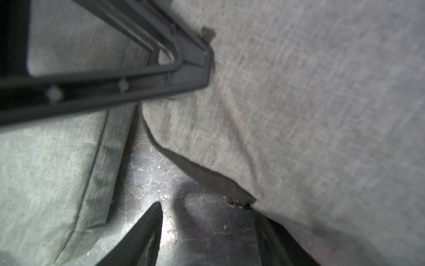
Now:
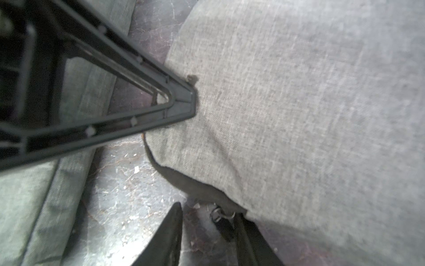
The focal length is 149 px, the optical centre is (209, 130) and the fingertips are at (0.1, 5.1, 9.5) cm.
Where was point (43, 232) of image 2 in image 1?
[91, 202]
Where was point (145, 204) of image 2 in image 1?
[179, 185]
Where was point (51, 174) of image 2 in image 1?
[95, 149]
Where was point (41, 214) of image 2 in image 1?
[88, 186]
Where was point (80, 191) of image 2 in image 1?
[118, 167]
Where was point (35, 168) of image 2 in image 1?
[82, 142]
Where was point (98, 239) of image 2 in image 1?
[134, 212]
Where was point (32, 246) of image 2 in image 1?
[83, 214]
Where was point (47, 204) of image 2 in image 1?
[93, 177]
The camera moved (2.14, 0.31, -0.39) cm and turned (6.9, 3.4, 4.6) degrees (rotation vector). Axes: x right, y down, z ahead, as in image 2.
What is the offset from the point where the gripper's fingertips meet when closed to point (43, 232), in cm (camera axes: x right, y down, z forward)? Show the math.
Same point in image 1: (91, 202)
Lens distortion: small
Without the rotation = (91, 202) rotated by (-6.9, -3.4, -4.6) degrees = (74, 241)
Parallax in x = 74 − 43 = 31 px
Pixels from centre = 74 − 209 = -135 px
Depth = (focal length × move right − pixels from centre × move ahead) / parallax = (149 × 2.14 − (-135) × (-0.39)) / 31 = (318.86 − 52.65) / 31 = 266.21 / 31 = 8.6 cm
Right of the camera ≈ -9.6 cm
Down from the camera ≈ 5.5 cm
From the fingertips = (right, down, depth) − fingertips = (-9.6, 5.5, 8.6) − (0.1, 5.1, 9.5) = (-9.7, 0.4, -0.9) cm
Between the fingers? no
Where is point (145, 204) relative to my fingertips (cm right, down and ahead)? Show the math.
Same point in image 1: (179, 185)
Lens distortion: small
Without the rotation = (179, 185) rotated by (-6.9, -3.4, -4.6) degrees = (173, 210)
Parallax in x = 173 − 145 = 28 px
Pixels from centre = 173 − 209 = -36 px
Depth = (focal length × move right − pixels from centre × move ahead) / parallax = (149 × 2.14 − (-36) × (-0.39)) / 28 = (318.86 − 14.04) / 28 = 304.82 / 28 = 10.9 cm
Right of the camera ≈ -4.7 cm
Down from the camera ≈ 5.0 cm
From the fingertips = (right, down, depth) − fingertips = (-4.7, 5.0, 10.9) − (0.1, 5.1, 9.5) = (-4.8, -0.1, 1.4) cm
Between the fingers? maybe
